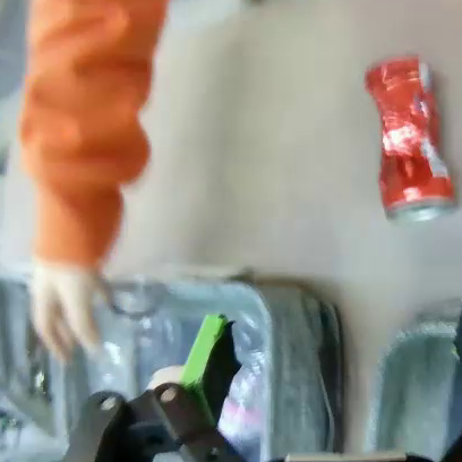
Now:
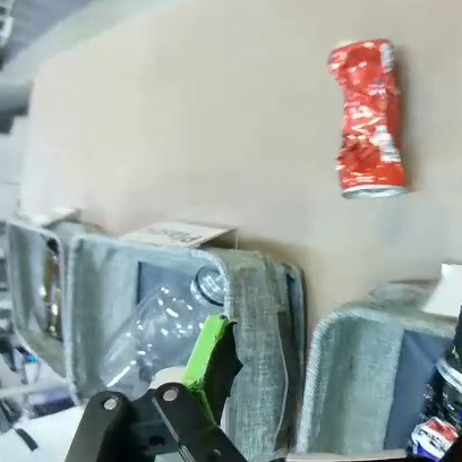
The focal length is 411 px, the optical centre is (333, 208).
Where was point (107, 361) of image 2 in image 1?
hidden
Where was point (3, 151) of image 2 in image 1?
out of view
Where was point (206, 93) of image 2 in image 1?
[216, 127]
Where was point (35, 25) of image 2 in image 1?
[8, 83]
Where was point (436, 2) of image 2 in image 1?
[459, 26]
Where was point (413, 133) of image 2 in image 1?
[451, 151]
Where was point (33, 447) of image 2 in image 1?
out of view
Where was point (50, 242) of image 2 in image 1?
hidden
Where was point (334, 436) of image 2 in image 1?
out of view
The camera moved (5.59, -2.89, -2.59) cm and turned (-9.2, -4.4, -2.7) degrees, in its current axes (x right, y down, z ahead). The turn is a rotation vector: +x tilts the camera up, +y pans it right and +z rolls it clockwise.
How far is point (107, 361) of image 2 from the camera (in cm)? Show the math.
Same point in image 1: hidden, so can't triangulate
Estimated depth ≈ 45.5 cm
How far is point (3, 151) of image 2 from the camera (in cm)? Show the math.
Same point in image 1: out of view, so can't triangulate
Estimated depth ≈ 185.6 cm
